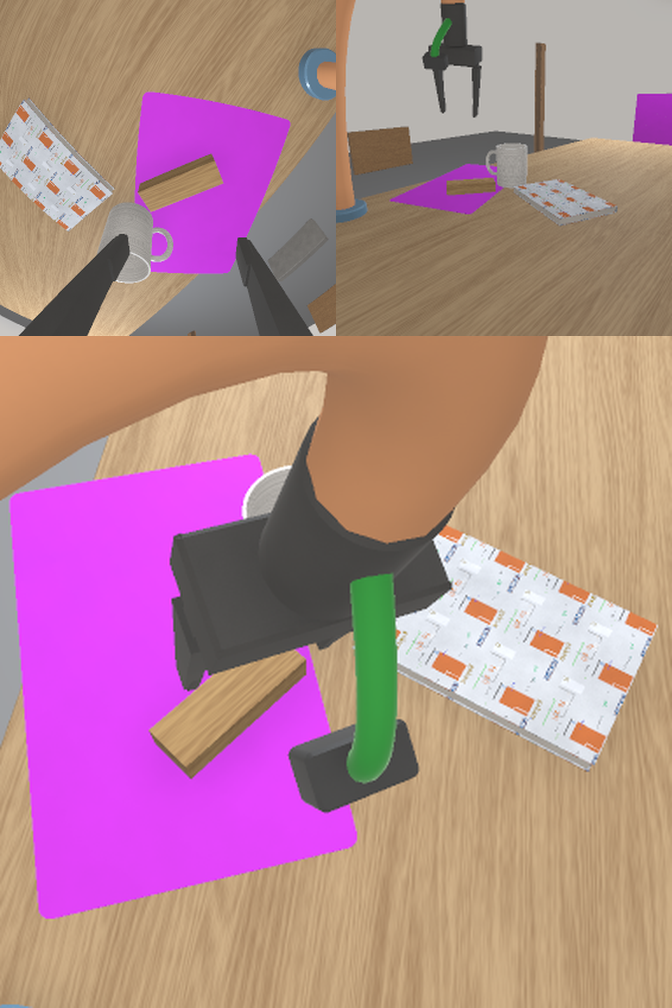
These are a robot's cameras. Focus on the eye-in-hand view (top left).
Which way should you move, and how far in each direction, so you point directly at the book?
Answer:
left by 24.0 cm, then up by 2.9 cm
Please report the distance between the fingertips and the block.
Answer:
19.8 cm
Compared with the jaws, is the mug on the left or the right?
Answer:
left
fingertips to the mug, forward component along the tool axis only?
Answer:
15.5 cm
